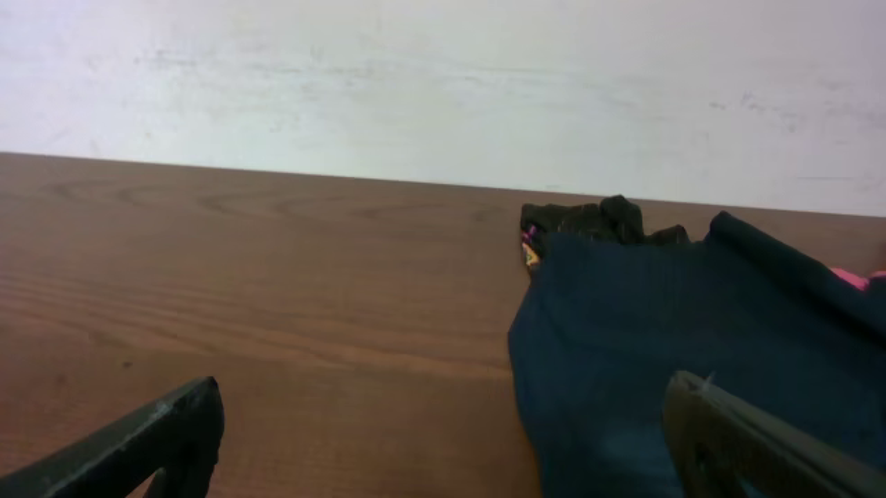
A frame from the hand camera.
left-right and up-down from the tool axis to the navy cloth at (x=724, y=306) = right: 24.1 centimetres and down: 13.2 centimetres
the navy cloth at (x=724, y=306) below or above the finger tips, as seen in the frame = above
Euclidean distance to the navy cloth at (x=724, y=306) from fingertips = 37.4 centimetres
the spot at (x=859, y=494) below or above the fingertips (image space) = below
